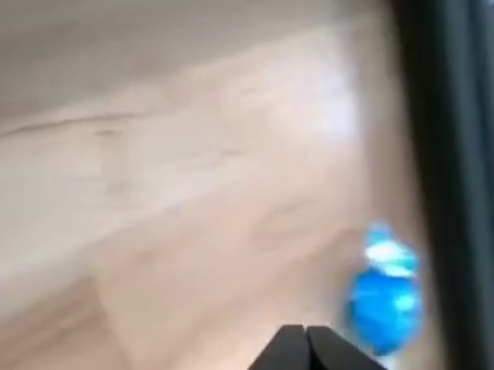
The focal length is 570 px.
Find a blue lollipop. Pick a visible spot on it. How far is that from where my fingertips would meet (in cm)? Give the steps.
Where the fingertips would meet: pixel (313, 349), depth ≈ 10.9 cm
Blue lollipop: pixel (385, 306), depth ≈ 16.4 cm
Forward = object depth - fingertip depth = 16.4 - 10.9 = 5.5 cm
Right of the fingertips ≈ 2.6 cm
Down from the fingertips ≈ -0.3 cm
Total distance = sqrt(forward^2 + right^2 + down^2) = sqrt(5.5^2 + 2.6^2 + (-0.3)^2) = 6.1 cm
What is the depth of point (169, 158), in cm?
13.1
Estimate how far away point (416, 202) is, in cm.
17.6
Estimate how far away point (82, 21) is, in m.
0.11
